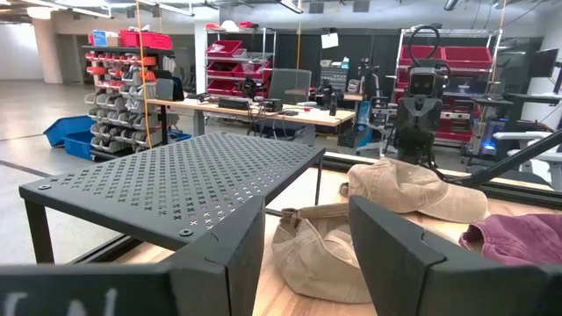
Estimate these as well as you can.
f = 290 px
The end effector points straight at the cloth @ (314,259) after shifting 2.7 cm right and 17.5 cm down.
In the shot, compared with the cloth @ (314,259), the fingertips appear higher.
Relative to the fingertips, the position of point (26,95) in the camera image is higher.
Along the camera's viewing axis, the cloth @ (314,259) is 34.5 cm out.
